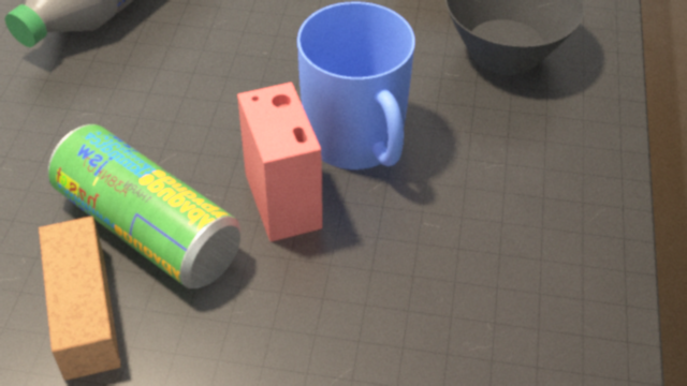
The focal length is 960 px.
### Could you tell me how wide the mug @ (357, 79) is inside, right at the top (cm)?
7.6

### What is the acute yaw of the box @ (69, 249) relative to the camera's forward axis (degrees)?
17

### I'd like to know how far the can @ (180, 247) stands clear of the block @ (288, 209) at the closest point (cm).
2.0

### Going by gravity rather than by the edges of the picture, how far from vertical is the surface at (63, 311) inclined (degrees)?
90

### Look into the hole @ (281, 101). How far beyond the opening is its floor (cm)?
0.8

